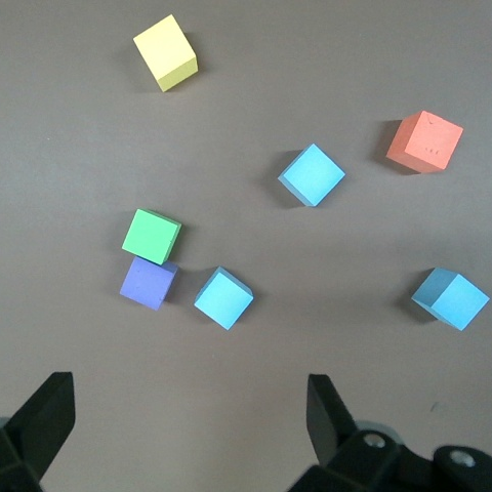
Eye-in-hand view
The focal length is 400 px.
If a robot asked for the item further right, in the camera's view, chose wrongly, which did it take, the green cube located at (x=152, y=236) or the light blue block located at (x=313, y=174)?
The green cube
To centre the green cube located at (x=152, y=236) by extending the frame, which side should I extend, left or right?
Left
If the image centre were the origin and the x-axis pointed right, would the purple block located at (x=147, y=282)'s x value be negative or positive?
Negative
